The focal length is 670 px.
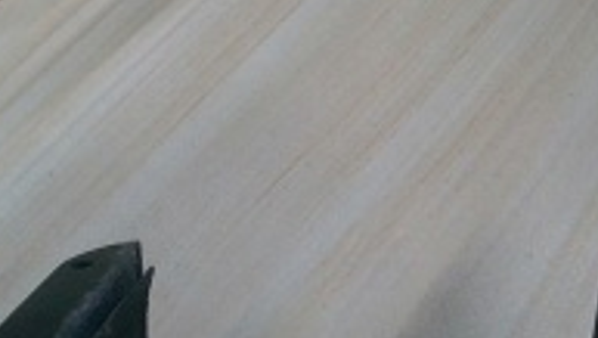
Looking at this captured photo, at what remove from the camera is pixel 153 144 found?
0.145 m

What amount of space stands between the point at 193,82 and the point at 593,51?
0.331ft

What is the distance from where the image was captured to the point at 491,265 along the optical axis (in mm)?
140

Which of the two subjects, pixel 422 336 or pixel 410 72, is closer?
pixel 422 336

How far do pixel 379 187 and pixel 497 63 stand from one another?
0.048m

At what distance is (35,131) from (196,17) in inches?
1.82

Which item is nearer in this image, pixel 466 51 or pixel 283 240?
pixel 283 240

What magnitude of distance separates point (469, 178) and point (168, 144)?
66mm

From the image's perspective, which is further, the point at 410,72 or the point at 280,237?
the point at 410,72

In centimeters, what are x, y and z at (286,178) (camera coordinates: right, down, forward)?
(-0.3, 0.2, 14.4)

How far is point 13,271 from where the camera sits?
0.418ft

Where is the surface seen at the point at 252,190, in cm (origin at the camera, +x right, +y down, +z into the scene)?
(-1.0, 0.5, 14.2)

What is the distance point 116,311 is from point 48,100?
0.080m

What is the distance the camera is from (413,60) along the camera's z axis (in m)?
0.164

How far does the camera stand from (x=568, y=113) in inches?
6.39

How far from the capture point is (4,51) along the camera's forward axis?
15.2 centimetres

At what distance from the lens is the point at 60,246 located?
0.429 feet

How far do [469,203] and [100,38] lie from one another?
0.091 metres

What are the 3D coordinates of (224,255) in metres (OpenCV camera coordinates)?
(-0.015, 0.018, 0.134)

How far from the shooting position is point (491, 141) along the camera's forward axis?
156 millimetres

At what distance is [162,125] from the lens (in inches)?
5.79
